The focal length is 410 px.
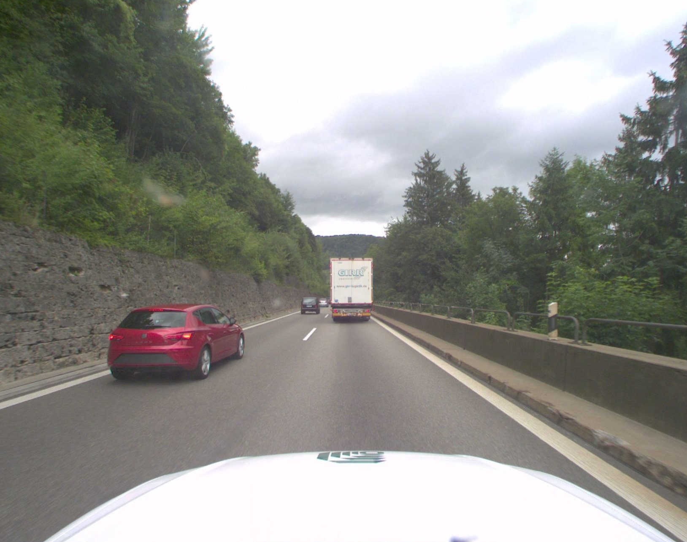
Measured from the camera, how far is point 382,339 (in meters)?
14.9

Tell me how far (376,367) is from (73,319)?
23.2ft

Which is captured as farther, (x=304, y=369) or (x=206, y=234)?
(x=206, y=234)

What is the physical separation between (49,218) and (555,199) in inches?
1005

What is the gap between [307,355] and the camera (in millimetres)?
10784

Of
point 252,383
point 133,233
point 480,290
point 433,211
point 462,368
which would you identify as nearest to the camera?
point 252,383

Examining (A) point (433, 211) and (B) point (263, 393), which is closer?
(B) point (263, 393)

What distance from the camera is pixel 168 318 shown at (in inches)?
261

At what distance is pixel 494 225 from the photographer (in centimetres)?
3068

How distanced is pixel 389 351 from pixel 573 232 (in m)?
17.8

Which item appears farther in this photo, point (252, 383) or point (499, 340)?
point (499, 340)

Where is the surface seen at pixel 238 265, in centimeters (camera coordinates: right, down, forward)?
(-697, -29, 2741)

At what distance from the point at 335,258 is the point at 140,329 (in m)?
18.1

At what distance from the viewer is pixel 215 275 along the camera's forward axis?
21639 mm

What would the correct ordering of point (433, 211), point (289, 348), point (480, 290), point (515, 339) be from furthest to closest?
point (433, 211) > point (480, 290) > point (289, 348) > point (515, 339)

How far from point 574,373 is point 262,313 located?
86.7ft

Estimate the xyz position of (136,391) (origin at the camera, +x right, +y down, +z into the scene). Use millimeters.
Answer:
(-3112, 1794, 6070)

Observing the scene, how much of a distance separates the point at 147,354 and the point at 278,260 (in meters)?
37.8

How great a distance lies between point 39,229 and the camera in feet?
30.7

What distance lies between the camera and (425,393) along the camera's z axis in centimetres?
628

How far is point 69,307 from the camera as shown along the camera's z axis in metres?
9.51

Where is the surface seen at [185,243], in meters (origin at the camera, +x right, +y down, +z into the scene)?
(-7.20, -1.19, 18.91)

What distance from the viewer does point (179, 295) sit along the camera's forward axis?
16008 millimetres
